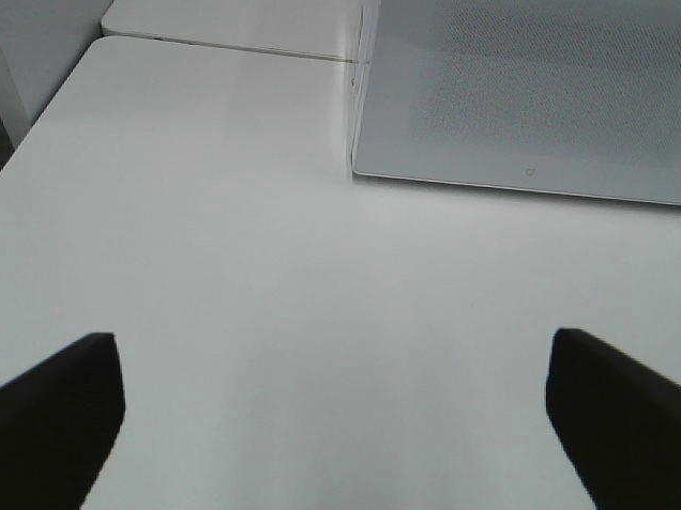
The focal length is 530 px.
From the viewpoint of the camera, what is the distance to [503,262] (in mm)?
470

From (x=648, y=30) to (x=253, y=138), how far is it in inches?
14.28

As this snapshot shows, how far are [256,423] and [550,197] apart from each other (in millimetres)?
359

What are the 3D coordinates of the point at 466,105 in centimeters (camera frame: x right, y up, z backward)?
(10.6, 12.6, -44.0)

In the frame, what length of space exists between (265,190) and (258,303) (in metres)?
0.131

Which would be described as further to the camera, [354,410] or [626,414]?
[354,410]

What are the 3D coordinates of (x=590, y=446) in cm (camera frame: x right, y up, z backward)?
(4.9, -3.8, -10.7)

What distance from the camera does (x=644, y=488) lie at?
0.091 m

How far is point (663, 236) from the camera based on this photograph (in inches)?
19.93

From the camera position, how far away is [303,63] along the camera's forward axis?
658mm

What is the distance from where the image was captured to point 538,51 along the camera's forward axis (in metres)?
0.401

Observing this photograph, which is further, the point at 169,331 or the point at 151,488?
the point at 169,331

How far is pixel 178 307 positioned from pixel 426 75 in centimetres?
26.9

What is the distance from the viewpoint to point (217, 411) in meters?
0.362

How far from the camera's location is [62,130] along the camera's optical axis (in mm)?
537

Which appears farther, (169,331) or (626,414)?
(169,331)

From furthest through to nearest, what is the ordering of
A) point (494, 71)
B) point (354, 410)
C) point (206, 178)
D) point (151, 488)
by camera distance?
point (206, 178) → point (494, 71) → point (354, 410) → point (151, 488)

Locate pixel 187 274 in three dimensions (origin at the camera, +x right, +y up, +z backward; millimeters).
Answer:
(-125, -16, -433)

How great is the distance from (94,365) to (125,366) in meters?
0.293

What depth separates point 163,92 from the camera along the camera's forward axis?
23.40 inches

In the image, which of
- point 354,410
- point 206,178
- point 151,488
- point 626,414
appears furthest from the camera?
point 206,178

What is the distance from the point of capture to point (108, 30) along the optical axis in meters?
0.674

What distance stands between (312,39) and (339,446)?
0.543 m
